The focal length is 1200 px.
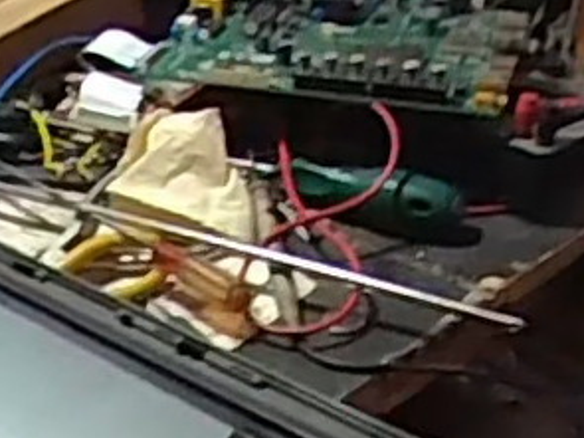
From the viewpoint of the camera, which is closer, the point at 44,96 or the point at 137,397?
the point at 137,397

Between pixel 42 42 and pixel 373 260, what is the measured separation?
279 millimetres

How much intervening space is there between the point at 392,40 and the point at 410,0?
6.2 centimetres

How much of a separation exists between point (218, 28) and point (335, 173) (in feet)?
0.440

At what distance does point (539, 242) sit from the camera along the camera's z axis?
60.1cm

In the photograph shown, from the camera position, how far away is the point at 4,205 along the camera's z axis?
0.633 metres

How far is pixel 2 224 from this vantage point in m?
0.629

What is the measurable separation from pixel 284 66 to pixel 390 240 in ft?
0.387

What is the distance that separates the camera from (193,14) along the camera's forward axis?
0.705m

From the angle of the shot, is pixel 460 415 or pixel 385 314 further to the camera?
pixel 460 415

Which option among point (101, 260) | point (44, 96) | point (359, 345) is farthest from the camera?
point (44, 96)

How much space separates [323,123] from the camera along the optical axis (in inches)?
25.44

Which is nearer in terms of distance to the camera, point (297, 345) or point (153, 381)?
point (153, 381)

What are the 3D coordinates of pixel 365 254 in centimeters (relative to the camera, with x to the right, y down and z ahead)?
(3.6, 1.8, 59.9)

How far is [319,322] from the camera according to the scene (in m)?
0.538

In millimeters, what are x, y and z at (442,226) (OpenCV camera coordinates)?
(75, 4, 605)

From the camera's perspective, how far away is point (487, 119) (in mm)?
609

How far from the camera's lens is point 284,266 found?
0.551m

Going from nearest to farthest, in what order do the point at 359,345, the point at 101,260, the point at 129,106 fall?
1. the point at 359,345
2. the point at 101,260
3. the point at 129,106

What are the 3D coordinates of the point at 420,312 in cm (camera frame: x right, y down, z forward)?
(5.7, 4.1, 53.6)

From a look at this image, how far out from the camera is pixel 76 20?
2.478 ft

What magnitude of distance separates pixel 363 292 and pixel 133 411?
0.437 feet

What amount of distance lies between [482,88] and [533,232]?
0.258 feet
